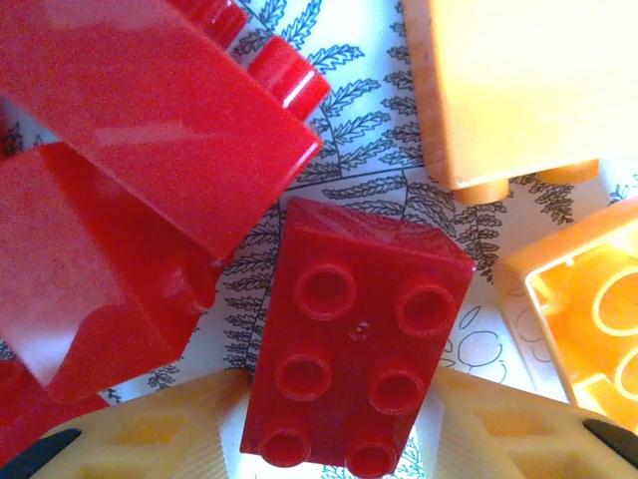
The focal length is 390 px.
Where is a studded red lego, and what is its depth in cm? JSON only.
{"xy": [371, 286], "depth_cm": 6.4}
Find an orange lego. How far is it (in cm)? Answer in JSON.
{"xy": [574, 276], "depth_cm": 7.3}
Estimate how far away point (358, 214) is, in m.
0.076
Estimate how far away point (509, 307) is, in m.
0.084
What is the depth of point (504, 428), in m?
0.071
